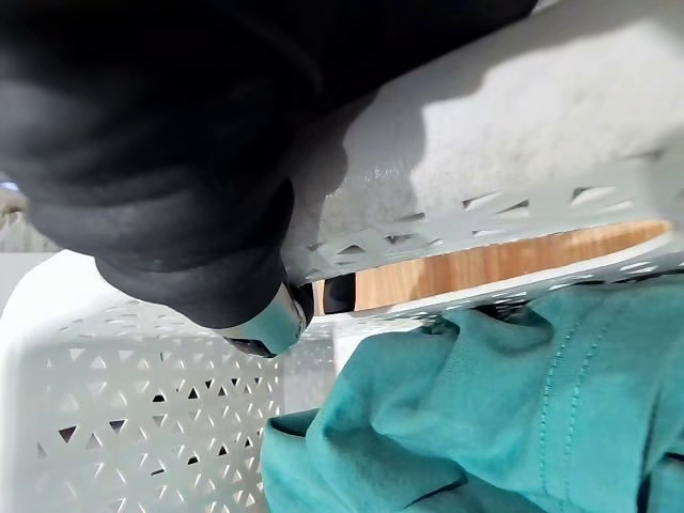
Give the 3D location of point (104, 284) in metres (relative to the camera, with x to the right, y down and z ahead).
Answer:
(-0.076, 0.005, 0.108)

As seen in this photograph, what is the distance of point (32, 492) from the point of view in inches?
5.33

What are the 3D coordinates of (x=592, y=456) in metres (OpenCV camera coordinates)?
(0.073, 0.053, 0.091)

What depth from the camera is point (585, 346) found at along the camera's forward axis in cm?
9.8

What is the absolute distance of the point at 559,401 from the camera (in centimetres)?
9.7

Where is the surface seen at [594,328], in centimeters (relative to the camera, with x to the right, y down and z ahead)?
(8.0, 1.8, 9.9)

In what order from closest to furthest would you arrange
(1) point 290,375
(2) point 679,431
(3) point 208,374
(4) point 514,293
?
(2) point 679,431
(4) point 514,293
(3) point 208,374
(1) point 290,375

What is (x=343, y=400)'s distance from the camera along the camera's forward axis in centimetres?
14.5

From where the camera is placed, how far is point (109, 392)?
0.163 m

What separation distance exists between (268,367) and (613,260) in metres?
0.231

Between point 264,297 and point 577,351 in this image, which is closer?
point 264,297

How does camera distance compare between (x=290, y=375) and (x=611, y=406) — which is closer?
(x=611, y=406)

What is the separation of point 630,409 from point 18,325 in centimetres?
21.7

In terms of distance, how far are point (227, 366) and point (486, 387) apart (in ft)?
0.566

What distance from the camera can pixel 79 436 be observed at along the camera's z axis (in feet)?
0.495

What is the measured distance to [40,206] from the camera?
0.054m

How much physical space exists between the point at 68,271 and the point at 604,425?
17.7cm

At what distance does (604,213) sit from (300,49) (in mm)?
69

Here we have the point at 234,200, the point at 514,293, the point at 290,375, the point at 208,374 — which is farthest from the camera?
the point at 290,375

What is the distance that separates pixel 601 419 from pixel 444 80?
100 millimetres

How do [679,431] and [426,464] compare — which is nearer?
[679,431]

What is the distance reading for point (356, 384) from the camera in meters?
0.145

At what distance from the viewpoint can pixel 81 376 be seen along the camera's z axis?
0.153 m
